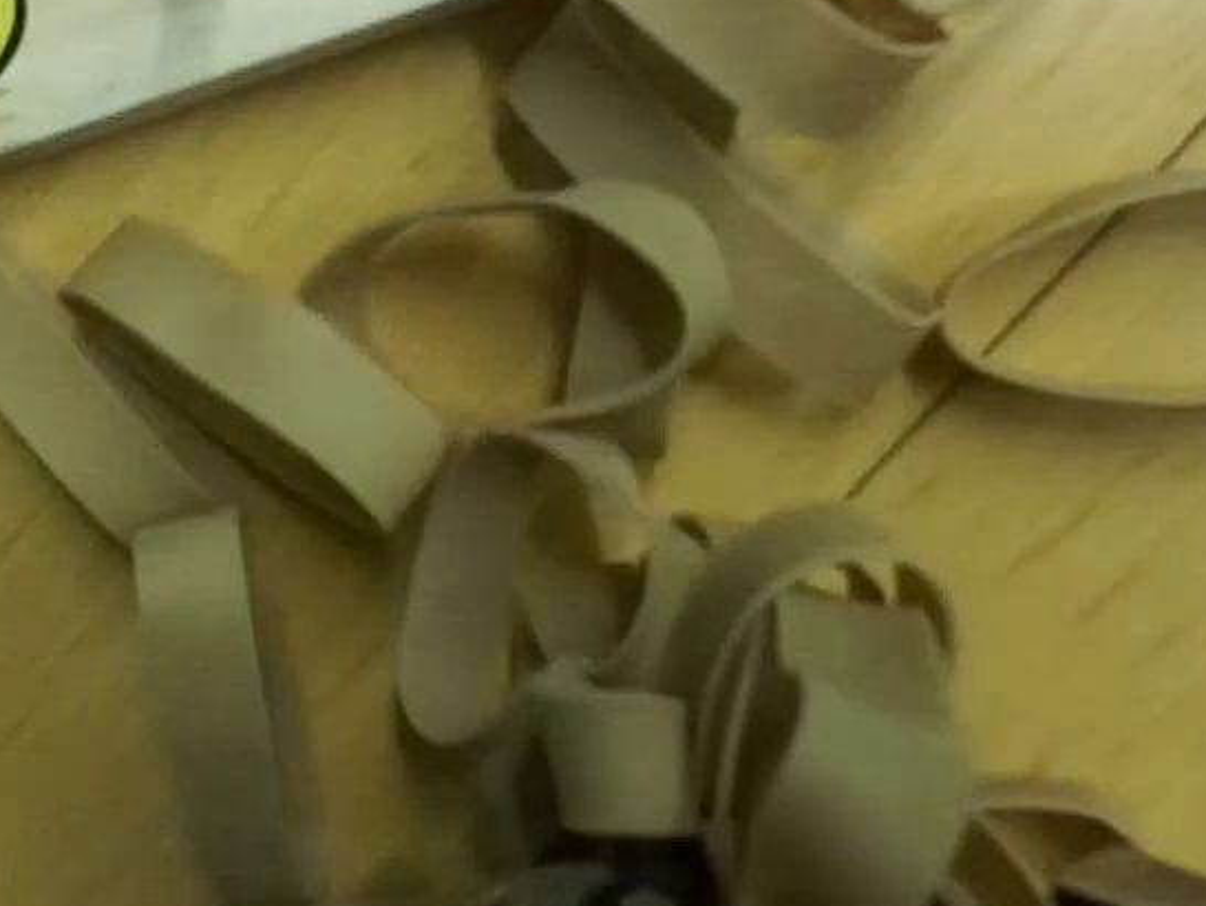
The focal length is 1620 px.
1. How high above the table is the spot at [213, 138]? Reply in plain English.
Its height is 0.0 centimetres.
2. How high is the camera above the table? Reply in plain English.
It's 20.5 centimetres up.
